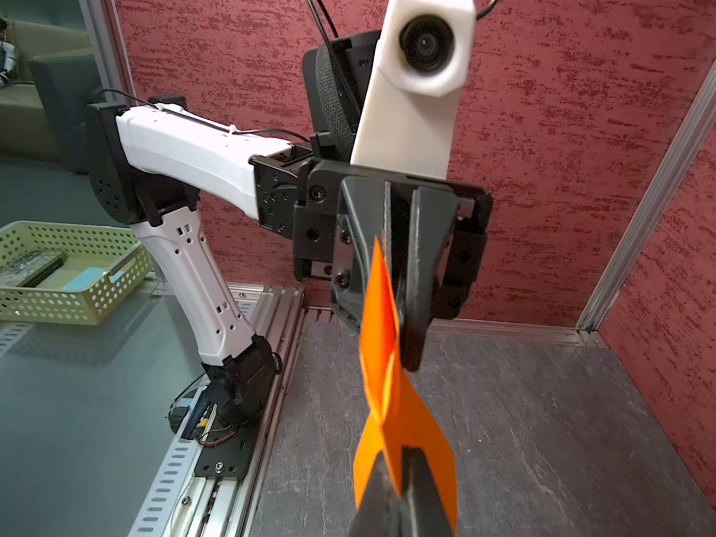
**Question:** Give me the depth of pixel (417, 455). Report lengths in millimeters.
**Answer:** 87 millimeters.

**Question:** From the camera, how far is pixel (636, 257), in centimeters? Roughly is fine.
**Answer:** Depth: 73 centimeters.

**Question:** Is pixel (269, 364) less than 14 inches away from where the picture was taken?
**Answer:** no

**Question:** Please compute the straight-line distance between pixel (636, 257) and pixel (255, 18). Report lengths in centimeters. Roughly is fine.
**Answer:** About 86 centimeters apart.

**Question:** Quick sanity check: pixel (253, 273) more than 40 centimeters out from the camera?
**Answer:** yes

